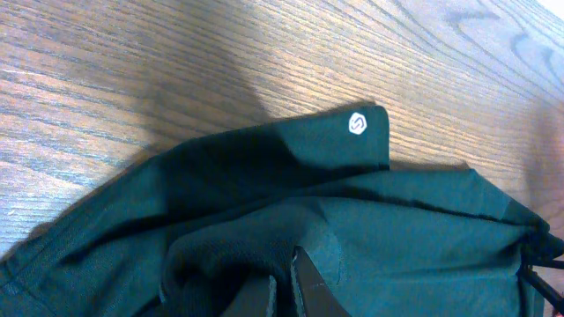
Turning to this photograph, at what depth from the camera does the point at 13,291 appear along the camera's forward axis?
158 millimetres

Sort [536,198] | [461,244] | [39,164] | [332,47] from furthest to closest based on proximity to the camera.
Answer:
[536,198]
[461,244]
[332,47]
[39,164]

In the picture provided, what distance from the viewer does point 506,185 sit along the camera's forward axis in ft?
1.275

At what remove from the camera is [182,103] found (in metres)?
0.206

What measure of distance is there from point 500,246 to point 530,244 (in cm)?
5.5

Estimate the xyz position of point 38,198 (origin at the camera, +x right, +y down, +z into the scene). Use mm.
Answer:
(-147, 23, 169)

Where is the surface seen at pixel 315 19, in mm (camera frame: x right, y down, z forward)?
(29, -127, 258)

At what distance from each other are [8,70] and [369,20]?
0.946ft

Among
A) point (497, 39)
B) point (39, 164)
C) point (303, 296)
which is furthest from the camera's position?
point (497, 39)

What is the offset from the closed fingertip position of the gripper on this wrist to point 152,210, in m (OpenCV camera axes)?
(-0.087, 0.001, 0.097)

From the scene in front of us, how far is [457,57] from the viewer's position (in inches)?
13.70

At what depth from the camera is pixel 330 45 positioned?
26.5 cm

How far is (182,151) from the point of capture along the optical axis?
20.2 cm

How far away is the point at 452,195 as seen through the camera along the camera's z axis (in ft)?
1.078

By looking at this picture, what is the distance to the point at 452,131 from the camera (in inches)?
13.38

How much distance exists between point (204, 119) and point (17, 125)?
108 millimetres

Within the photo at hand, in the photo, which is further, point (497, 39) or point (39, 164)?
point (497, 39)

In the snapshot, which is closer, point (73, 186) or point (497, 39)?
point (73, 186)

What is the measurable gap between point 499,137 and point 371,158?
0.233 metres

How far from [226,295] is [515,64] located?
1.654 feet

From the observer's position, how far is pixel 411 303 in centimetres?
30.0

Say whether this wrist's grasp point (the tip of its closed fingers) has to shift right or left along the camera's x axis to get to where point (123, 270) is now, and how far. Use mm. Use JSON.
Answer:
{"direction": "left", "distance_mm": 99}

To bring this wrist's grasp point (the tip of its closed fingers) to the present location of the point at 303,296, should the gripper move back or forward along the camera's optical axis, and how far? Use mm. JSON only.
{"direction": "back", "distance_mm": 33}

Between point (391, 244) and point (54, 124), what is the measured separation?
28.4cm

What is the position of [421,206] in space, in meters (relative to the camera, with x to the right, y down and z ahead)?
(0.148, 0.051, 0.308)

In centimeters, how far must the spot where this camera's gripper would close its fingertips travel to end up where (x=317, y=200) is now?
14.8
